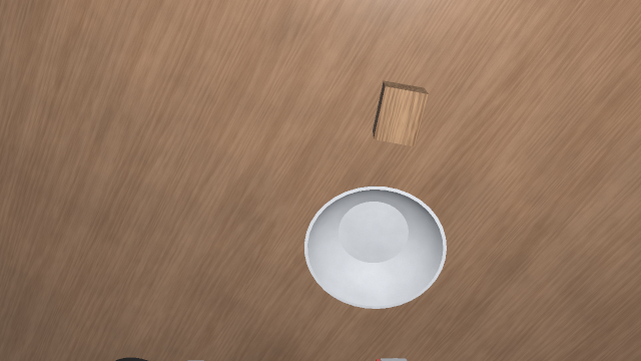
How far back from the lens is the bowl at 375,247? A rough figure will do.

Approx. 44 cm.

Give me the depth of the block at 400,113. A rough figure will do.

Approx. 36 cm.

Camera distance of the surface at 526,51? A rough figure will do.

Approx. 36 cm.

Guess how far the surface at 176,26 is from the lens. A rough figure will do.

Approx. 38 cm.

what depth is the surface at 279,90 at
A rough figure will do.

Approx. 39 cm.

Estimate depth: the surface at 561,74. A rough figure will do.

Approx. 37 cm.

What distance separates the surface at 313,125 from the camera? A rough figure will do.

Approx. 40 cm.

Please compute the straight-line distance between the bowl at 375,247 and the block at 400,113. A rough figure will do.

Approx. 14 cm.

